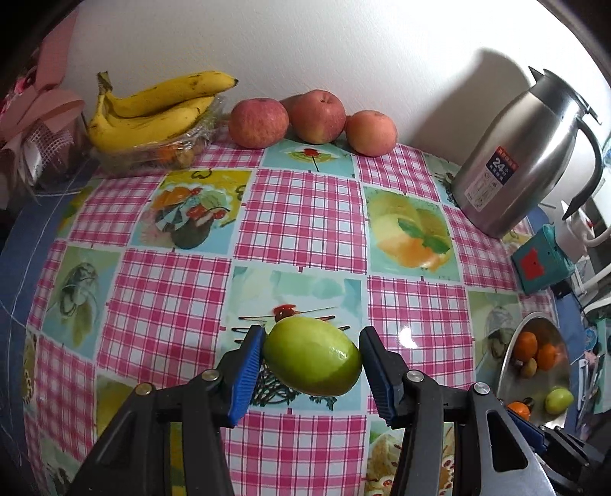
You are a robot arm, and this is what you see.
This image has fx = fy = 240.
Prompt: Tell me how far into the scene point column 409, row 363 sits, measured from the camera. Answer in cm.
Response: 18.2 centimeters

Prompt: What's the camera-distance offset of point column 426, row 114 beyond point column 226, row 416? Answer in cm.
Response: 21.8 centimeters

Prompt: Would you say point column 120, row 302 lies more than 8 centimeters from where the camera is? Yes or no?
Response: yes

